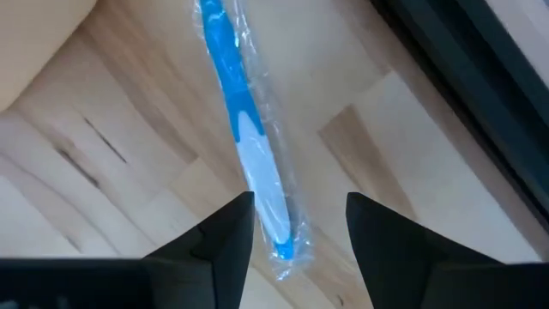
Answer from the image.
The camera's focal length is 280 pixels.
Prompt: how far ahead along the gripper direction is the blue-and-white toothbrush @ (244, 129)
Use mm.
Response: 15 millimetres

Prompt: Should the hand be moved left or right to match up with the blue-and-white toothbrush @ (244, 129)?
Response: left

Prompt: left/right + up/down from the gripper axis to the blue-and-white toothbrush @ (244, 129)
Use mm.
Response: left 23 millimetres / up 26 millimetres

